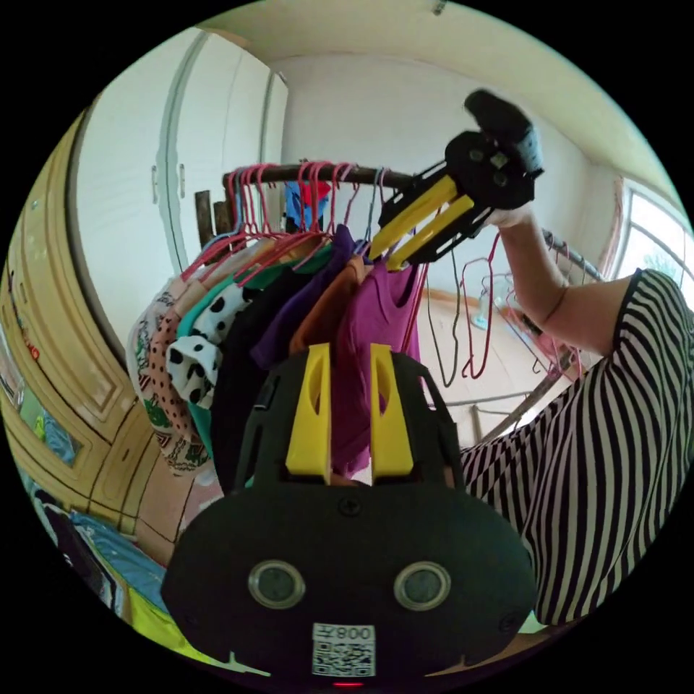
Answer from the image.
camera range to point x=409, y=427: 3 inches
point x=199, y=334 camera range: 8 inches
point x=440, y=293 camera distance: 123 inches
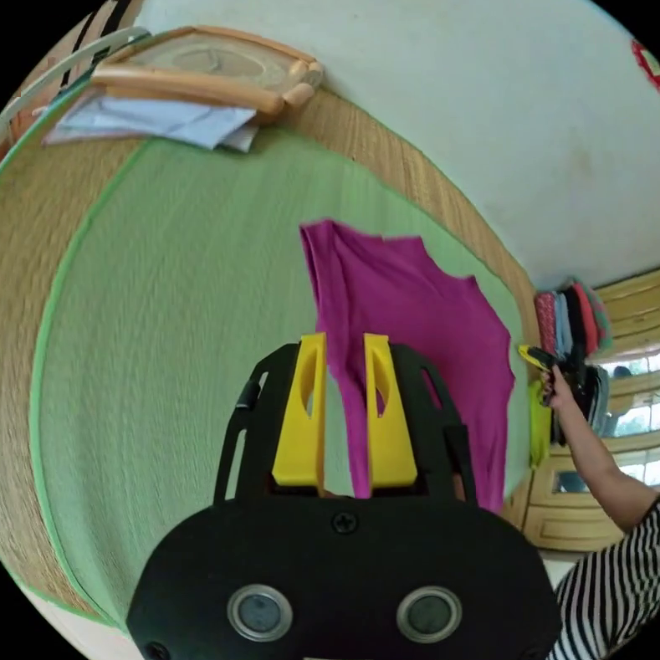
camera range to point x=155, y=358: 7 inches
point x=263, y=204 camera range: 10 inches
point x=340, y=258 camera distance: 12 inches
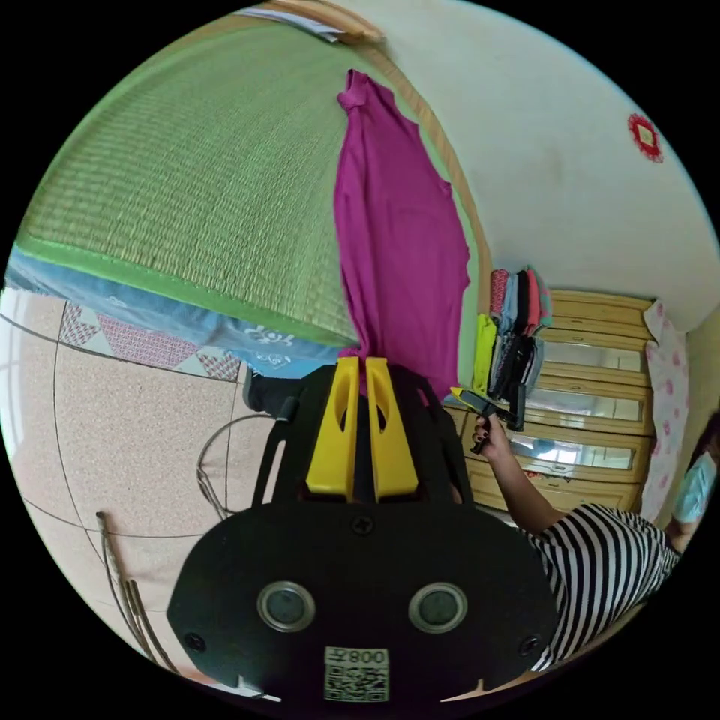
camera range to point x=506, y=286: 41 inches
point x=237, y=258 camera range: 5 inches
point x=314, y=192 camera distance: 6 inches
